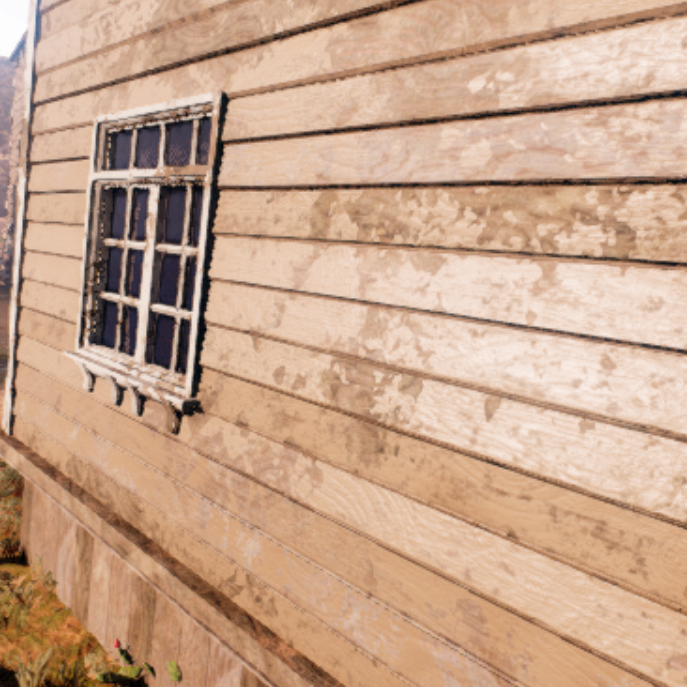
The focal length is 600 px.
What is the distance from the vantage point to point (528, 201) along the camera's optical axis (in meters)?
1.77

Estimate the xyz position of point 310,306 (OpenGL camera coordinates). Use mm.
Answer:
(-124, 146, -2475)

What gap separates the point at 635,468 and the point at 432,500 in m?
0.69

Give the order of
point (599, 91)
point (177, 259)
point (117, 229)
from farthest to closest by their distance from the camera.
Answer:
point (177, 259) → point (117, 229) → point (599, 91)

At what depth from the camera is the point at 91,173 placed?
3.91 m

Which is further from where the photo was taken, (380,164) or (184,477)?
(184,477)

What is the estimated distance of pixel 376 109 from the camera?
2219mm

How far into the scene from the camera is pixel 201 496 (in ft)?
9.85

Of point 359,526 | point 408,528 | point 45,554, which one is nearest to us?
point 408,528

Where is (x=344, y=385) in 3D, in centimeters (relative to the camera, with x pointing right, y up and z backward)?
(1, -16, -232)

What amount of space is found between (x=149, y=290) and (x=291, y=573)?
1.83m

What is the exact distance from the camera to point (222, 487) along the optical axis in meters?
2.90

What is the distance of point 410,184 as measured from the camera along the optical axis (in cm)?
210

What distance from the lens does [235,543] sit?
2810 mm

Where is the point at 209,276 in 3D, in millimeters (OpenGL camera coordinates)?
(-635, 319, -2990)

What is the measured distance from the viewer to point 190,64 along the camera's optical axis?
319 cm

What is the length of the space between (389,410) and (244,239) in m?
1.16

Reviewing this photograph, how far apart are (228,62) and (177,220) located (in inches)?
115

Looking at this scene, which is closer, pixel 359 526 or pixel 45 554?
pixel 359 526

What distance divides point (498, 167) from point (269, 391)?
1377mm

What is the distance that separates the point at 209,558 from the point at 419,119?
223 centimetres

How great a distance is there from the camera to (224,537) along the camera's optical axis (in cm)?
287

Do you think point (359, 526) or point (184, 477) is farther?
point (184, 477)
